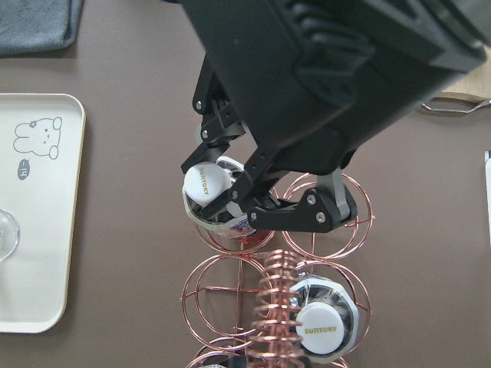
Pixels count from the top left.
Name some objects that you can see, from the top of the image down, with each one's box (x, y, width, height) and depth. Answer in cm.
gray cloth: [0, 0, 83, 55]; 50.5 cm
white tray: [0, 94, 85, 239]; 48.2 cm
copper wire rack: [180, 174, 194, 194]; 30.0 cm
clear glass: [0, 209, 20, 53]; 45.6 cm

